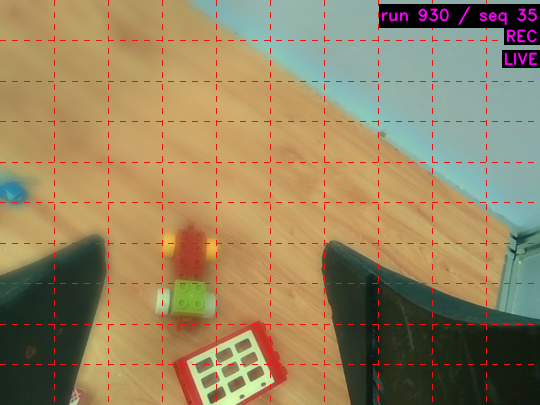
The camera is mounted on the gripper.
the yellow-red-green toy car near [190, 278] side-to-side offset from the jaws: 0.03 metres left
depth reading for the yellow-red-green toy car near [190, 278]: 0.39 metres
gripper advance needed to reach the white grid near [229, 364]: 0.02 metres
